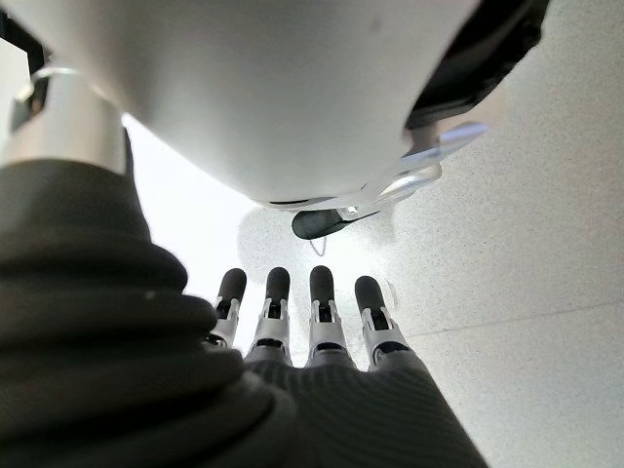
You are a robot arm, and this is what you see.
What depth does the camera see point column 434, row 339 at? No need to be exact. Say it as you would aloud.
Six hundred eight millimetres
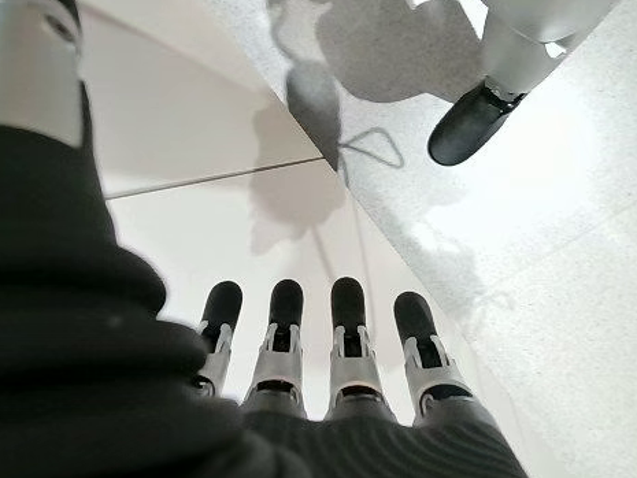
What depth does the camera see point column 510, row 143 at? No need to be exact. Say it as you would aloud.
Five hundred ninety-eight millimetres
